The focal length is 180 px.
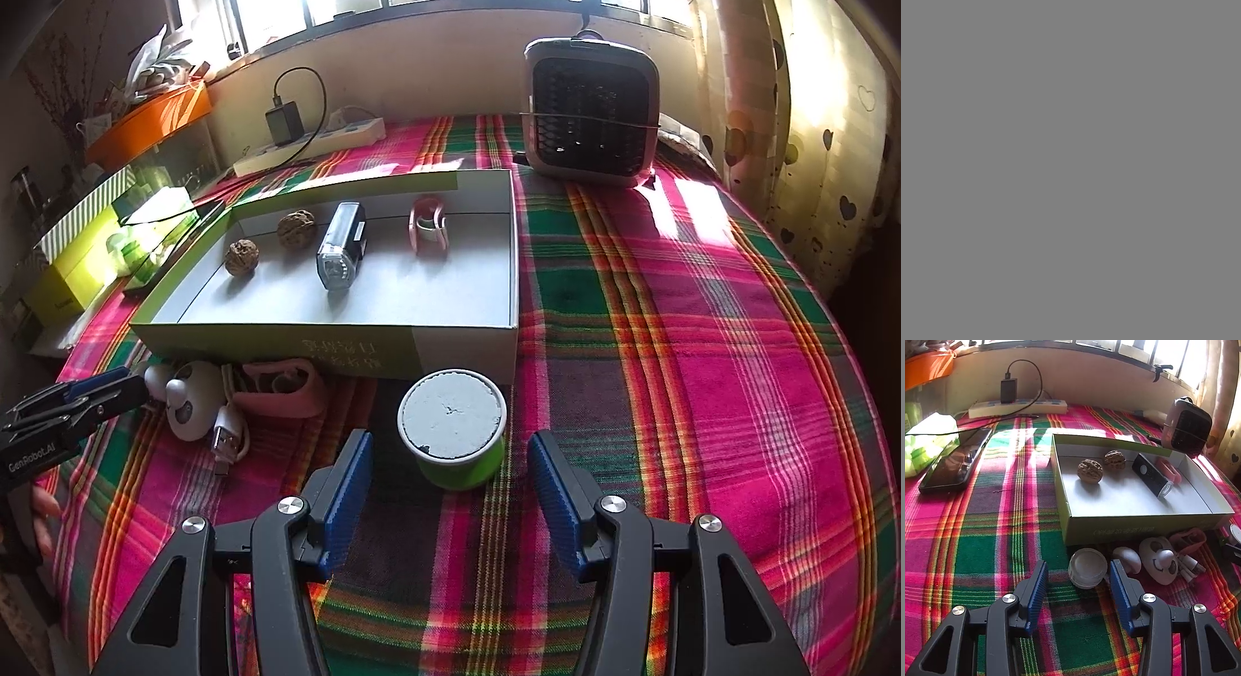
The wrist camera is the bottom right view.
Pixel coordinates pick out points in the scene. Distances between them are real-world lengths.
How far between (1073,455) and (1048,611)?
20.0 cm

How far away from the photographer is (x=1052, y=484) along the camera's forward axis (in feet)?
0.653

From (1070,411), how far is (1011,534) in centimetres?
41.0

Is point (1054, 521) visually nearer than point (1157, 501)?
Yes

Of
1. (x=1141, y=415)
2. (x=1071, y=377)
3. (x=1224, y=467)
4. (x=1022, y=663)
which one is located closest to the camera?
(x=1022, y=663)

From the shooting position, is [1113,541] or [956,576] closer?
[956,576]

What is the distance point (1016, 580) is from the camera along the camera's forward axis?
0.119m

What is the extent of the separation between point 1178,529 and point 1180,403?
0.298m

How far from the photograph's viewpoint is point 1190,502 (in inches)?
8.70

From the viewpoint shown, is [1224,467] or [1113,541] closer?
[1113,541]

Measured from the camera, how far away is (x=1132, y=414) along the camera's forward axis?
0.549 meters

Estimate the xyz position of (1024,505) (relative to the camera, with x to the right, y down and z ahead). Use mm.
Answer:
(-49, -3, 171)

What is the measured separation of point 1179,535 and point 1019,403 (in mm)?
441

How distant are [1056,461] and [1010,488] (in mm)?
61

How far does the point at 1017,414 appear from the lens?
37.3 cm

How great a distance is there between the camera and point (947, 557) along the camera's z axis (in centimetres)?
11.8

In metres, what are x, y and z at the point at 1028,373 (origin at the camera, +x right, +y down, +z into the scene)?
(-0.136, -0.407, 0.404)

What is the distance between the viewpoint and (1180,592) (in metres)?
0.125

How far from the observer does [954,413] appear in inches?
15.79

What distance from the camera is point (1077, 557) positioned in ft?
0.398

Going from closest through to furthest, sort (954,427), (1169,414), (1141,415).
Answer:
(954,427)
(1169,414)
(1141,415)

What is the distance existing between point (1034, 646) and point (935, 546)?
121mm

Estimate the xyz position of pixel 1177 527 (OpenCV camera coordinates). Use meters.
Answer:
(0.104, 0.017, 0.153)
